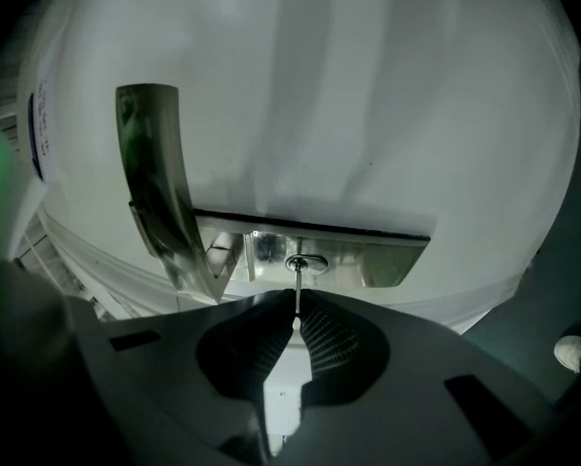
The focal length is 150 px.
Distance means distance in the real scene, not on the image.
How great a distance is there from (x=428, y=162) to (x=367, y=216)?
0.232 ft

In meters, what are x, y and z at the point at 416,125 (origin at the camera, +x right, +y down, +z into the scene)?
(0.094, -0.078, 0.076)

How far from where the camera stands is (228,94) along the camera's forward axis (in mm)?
77

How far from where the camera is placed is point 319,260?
142 mm

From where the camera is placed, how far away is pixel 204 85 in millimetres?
73

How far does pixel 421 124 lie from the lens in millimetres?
75

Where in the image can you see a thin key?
(298,290)

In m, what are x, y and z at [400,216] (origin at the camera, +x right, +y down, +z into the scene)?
(0.101, -0.014, 0.121)

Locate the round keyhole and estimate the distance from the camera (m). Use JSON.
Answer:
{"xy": [304, 261], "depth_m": 0.144}

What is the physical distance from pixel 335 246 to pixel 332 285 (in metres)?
0.059

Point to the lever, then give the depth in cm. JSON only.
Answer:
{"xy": [165, 187], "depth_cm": 5.5}

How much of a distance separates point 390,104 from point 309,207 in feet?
0.326

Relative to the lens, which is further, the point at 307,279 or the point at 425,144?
the point at 307,279

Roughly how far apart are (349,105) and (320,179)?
0.057 metres

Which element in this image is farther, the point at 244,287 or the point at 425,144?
the point at 244,287

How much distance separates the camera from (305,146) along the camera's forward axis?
0.096 m

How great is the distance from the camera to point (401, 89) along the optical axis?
6.4 centimetres

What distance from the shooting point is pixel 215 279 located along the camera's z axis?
104mm

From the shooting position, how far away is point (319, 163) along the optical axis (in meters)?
0.102

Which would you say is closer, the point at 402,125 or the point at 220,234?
the point at 402,125
